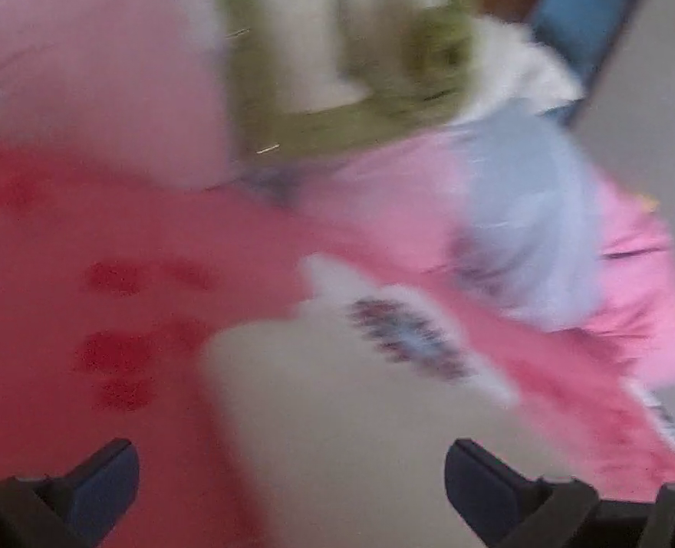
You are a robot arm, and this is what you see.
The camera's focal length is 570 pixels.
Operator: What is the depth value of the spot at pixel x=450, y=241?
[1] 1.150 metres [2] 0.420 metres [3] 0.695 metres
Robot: 3
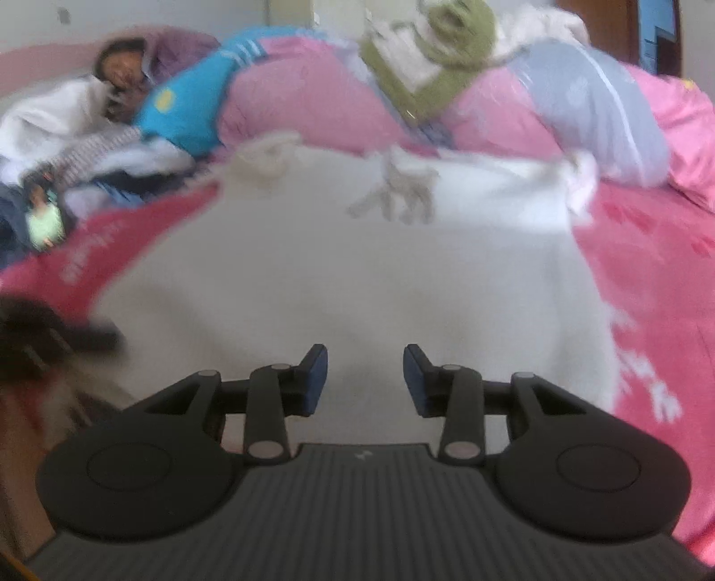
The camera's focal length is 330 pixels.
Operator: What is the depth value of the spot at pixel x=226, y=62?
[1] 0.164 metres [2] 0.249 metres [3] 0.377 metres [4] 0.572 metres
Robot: 4
